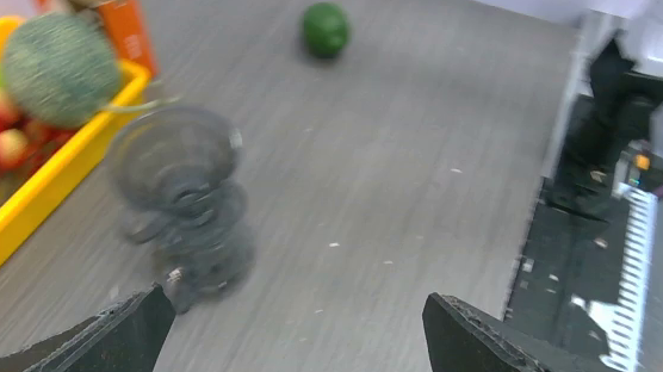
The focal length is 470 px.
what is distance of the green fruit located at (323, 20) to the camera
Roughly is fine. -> 63 cm from the camera.
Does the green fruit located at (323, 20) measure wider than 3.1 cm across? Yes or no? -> yes
